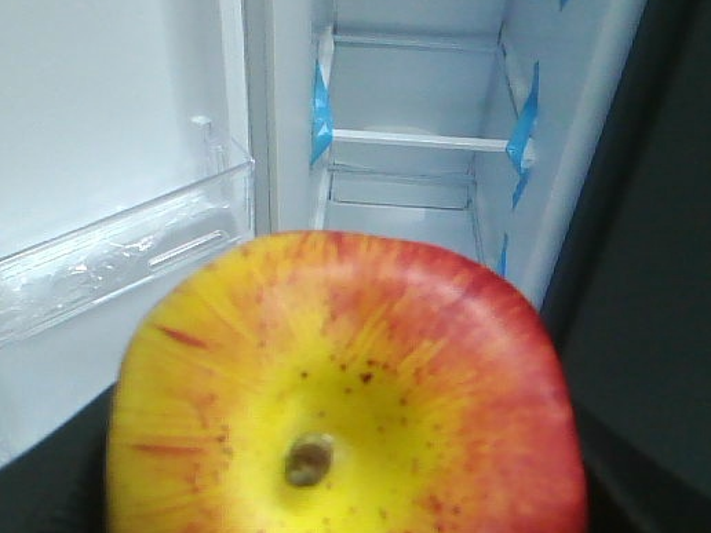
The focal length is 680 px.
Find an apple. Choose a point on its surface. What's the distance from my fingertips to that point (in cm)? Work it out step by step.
Where the fingertips would meet: pixel (340, 420), depth ≈ 12.0 cm
Apple: pixel (343, 424), depth ≈ 8.5 cm
Forward = object depth − fingertip depth = 8.5 − 12.0 = -3.5 cm
Right of the fingertips ≈ 0.0 cm
Down from the fingertips ≈ -0.8 cm
Straight-line distance = √(forward² + right² + down²) = √((-3.5)² + 0.0² + (-0.8)²) = 3.6 cm
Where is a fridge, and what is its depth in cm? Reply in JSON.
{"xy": [126, 109], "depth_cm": 57.7}
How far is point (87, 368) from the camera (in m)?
0.698
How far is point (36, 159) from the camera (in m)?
0.548
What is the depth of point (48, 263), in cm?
52.9
